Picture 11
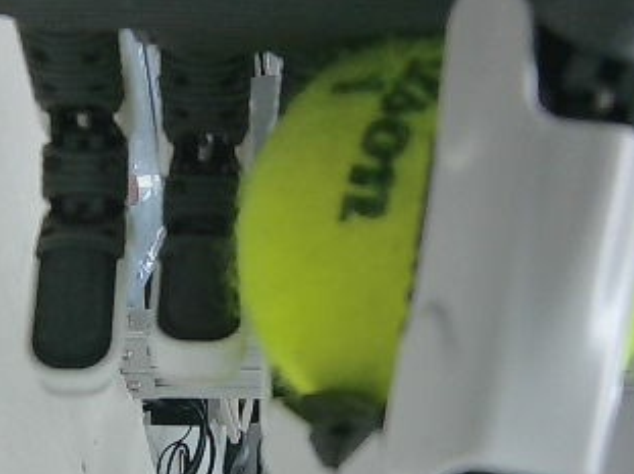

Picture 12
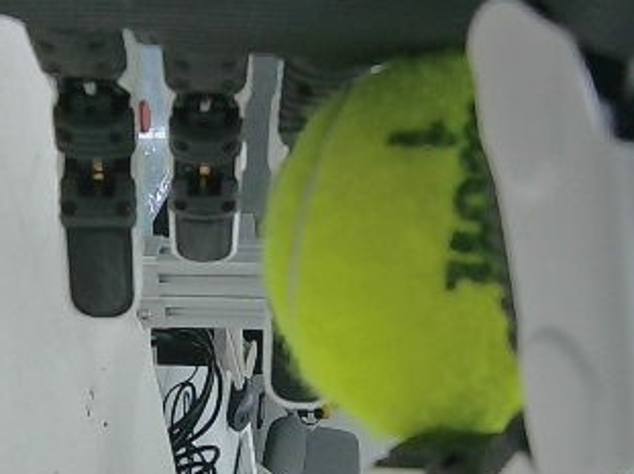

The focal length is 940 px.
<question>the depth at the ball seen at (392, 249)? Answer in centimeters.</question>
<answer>11.1 centimeters.</answer>
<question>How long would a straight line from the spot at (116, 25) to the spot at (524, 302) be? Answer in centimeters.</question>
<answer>5.3 centimeters.</answer>
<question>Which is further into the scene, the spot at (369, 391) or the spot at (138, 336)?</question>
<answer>The spot at (138, 336).</answer>
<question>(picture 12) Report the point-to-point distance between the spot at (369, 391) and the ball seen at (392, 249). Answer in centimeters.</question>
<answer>2.1 centimeters.</answer>
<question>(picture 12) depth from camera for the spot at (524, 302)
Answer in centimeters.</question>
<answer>8.7 centimeters.</answer>
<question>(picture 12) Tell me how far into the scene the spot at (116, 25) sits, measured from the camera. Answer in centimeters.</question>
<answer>10.5 centimeters.</answer>
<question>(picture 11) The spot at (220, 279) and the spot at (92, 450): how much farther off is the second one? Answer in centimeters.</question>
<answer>42.2 centimeters.</answer>
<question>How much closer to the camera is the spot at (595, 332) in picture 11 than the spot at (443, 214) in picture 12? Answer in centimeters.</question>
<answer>2.7 centimeters.</answer>
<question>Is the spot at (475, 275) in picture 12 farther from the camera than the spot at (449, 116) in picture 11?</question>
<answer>Yep.</answer>
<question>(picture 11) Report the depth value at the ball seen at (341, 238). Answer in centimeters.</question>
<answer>10.8 centimeters.</answer>
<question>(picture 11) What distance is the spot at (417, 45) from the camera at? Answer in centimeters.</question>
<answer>11.1 centimeters.</answer>
